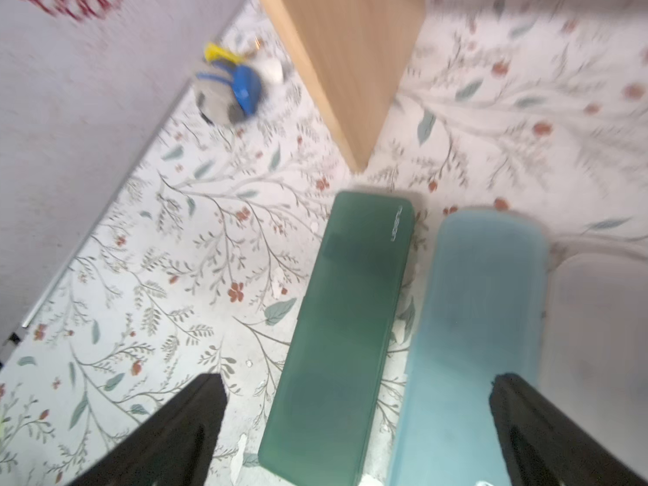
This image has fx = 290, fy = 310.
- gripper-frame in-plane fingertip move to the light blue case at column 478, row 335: Right: 8.6 cm; down: 7.1 cm.
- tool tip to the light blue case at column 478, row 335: 14.5 cm.
